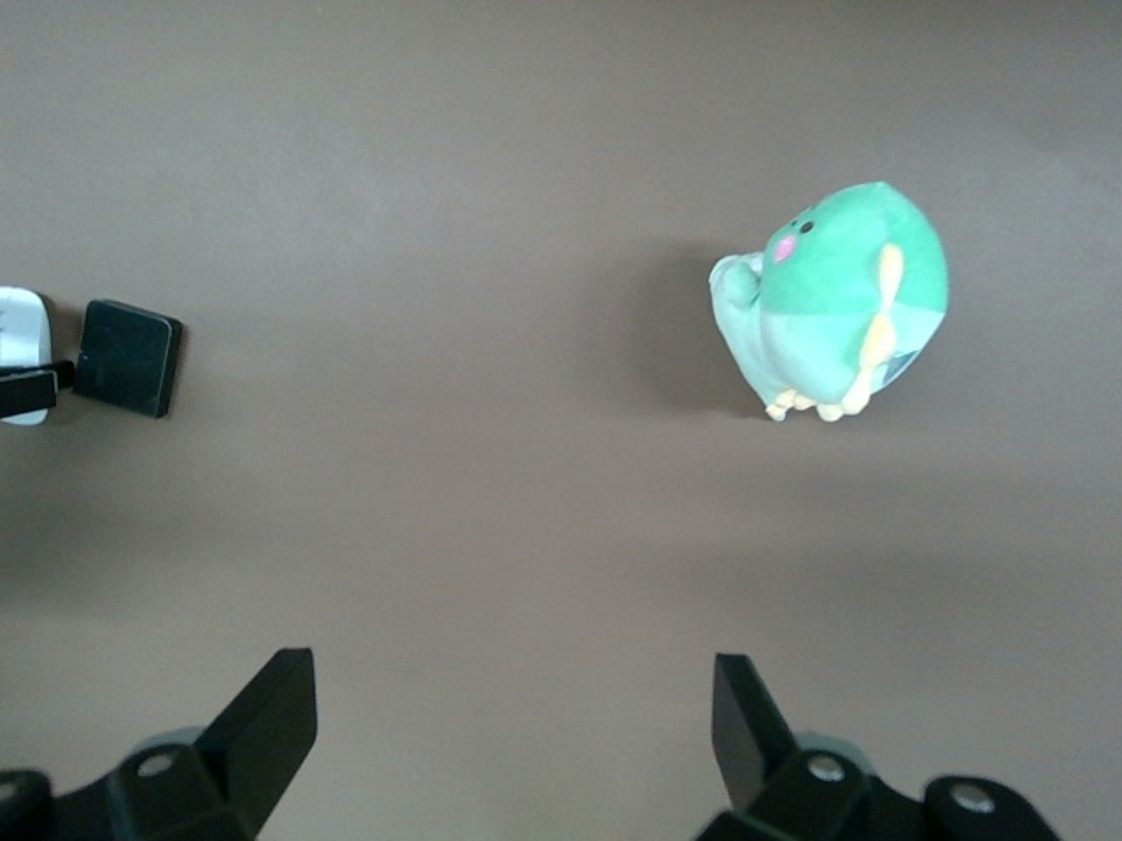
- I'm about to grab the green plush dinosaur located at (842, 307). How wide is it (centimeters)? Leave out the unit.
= 11.0
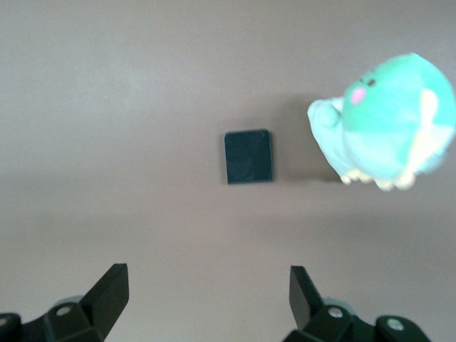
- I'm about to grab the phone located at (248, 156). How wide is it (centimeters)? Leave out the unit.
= 7.2
